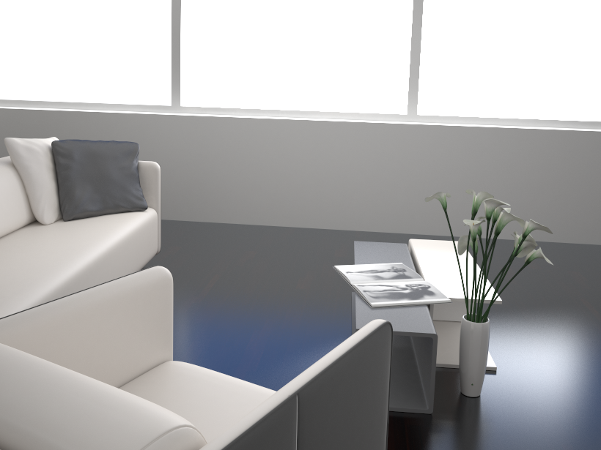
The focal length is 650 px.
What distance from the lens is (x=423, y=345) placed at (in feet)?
8.78

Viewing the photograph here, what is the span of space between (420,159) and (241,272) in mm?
1794

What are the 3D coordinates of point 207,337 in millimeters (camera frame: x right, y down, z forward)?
(-438, 524, 3081)

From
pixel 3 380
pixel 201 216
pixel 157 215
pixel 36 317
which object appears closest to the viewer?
pixel 3 380

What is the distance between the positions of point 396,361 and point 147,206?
72.3 inches

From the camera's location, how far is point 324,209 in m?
5.17

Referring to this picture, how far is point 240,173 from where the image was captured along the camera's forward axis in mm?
5176

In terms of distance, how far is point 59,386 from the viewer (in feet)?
3.69

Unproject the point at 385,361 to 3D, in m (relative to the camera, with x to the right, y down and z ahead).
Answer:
(0.21, 0.33, 1.61)

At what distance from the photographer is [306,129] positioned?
5.03 m

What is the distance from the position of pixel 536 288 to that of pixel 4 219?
3.02 meters

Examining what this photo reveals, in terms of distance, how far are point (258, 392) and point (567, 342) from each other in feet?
6.44

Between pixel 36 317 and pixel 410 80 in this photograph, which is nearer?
pixel 36 317

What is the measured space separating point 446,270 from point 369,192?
78.6 inches

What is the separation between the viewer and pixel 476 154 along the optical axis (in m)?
4.94

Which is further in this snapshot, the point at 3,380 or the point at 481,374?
the point at 481,374

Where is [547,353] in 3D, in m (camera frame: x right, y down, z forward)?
(1.13, 0.59, 3.04)

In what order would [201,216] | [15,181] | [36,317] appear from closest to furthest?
1. [36,317]
2. [15,181]
3. [201,216]

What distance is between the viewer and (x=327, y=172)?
16.7 feet

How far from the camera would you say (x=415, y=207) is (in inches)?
200

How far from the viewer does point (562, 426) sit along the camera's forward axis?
2.43 meters

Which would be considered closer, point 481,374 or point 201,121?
point 481,374

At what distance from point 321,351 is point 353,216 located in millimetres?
2292
